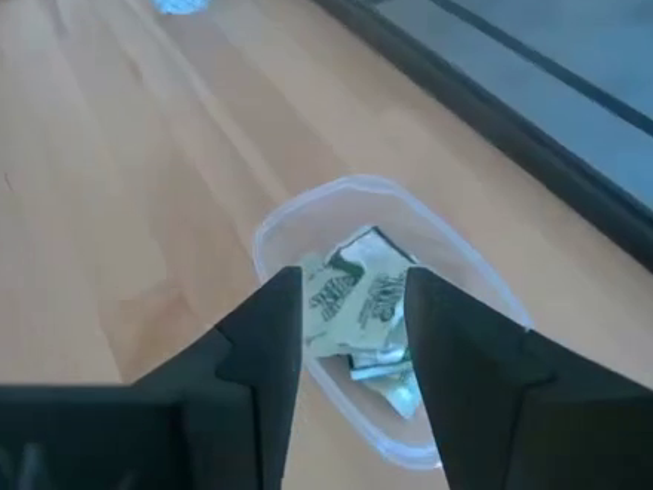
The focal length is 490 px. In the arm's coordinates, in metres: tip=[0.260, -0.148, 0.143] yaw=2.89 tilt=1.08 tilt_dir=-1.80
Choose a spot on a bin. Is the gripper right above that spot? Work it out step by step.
Bin: at (371, 317)
Going straight down, the gripper lands at: (349, 466)
Error right in the picture ≈ 0.013 m
Error up in the picture ≈ 0.064 m
Picture right, in the arm's axes = (cos(yaw), sin(yaw)) = (cos(2.89), sin(2.89)) = (-0.969, 0.249)
Picture up, in the arm's axes = (-sin(yaw), cos(yaw)) = (-0.249, -0.969)
Move = error right × picture right + error up × picture up = 0.013 × (-0.969, 0.249) + 0.064 × (-0.249, -0.969) = (-0.029, -0.059) m
Goal = tip + move = (0.260, -0.148) + (-0.029, -0.059) = (0.231, -0.207) m
Distance to move = √((-0.029)² + (-0.059)²) = 0.066 m
Lined up (within 0.02 m)? 0.066 ≥ 0.02, so no
